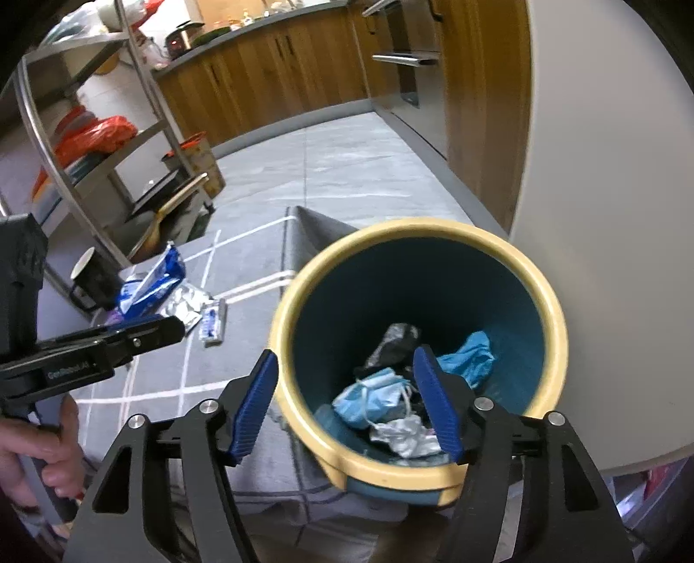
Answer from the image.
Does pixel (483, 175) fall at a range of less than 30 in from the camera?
Yes
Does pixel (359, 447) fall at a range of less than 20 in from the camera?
Yes
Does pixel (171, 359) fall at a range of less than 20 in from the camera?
Yes
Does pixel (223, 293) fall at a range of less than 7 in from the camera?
No
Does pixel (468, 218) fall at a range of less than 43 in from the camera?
Yes
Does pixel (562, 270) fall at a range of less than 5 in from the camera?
No
